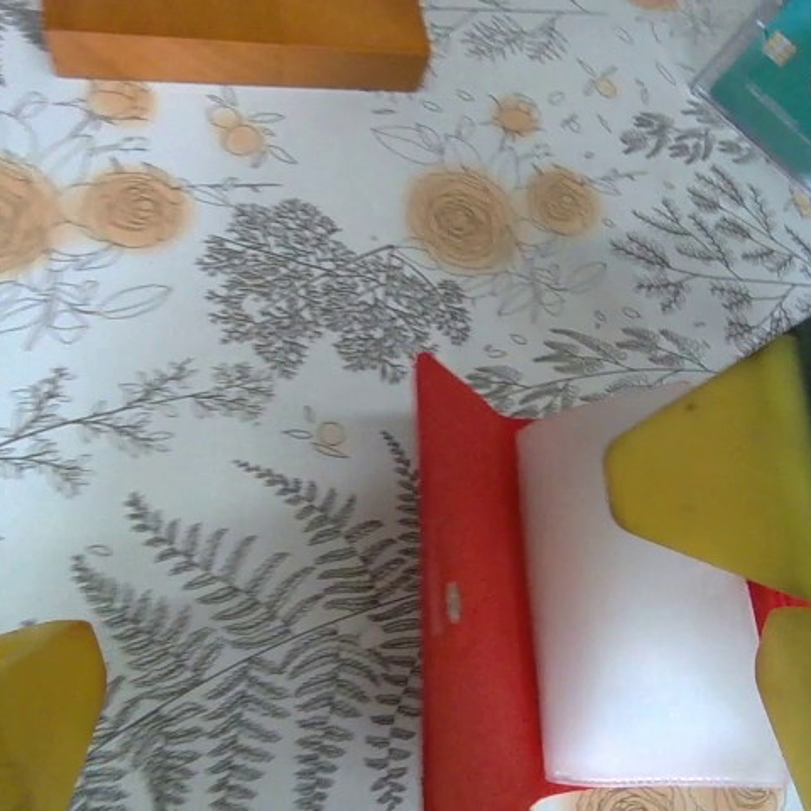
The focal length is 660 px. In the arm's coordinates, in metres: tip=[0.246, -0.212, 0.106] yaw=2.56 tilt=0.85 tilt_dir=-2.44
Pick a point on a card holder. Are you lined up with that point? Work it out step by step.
Card holder: pixel (465, 576)
Spot straight below the gripper: (324, 647)
Gap right in the image ~ 0.024 m
Gap up in the image ~ 0.015 m
Image right, in the arm's axes = (cos(yaw), sin(yaw)) = (cos(2.56), sin(2.56)) = (-0.836, 0.549)
Image up, in the arm's axes = (-sin(yaw), cos(yaw)) = (-0.549, -0.836)
Move = gap right * image right + gap up * image up = 0.024 * (-0.836, 0.549) + 0.015 * (-0.549, -0.836) = (-0.028, 0.001) m
New position = tip + move = (0.246, -0.212) + (-0.028, 0.001) = (0.218, -0.211) m
Distance to move = sqrt((-0.028)**2 + 0.001**2) = 0.028 m
Lined up (within 0.02 m)? 0.028 >= 0.02, so no
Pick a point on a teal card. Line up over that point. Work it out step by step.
Teal card: pixel (774, 78)
Spot straight below the gripper: (324, 647)
Gap right in the image ~ 0.174 m
Gap up in the image ~ 0.219 m
Image right, in the arm's axes = (cos(yaw), sin(yaw)) = (cos(2.56), sin(2.56)) = (-0.836, 0.549)
Image up, in the arm's axes = (-sin(yaw), cos(yaw)) = (-0.549, -0.836)
Move = gap right * image right + gap up * image up = 0.174 * (-0.836, 0.549) + 0.219 * (-0.549, -0.836) = (-0.266, -0.088) m
New position = tip + move = (0.246, -0.212) + (-0.266, -0.088) = (-0.020, -0.300) m
Distance to move = sqrt((-0.266)**2 + (-0.088)**2) = 0.280 m
Lined up before moving (within 0.02 m)? 0.280 >= 0.02, so no
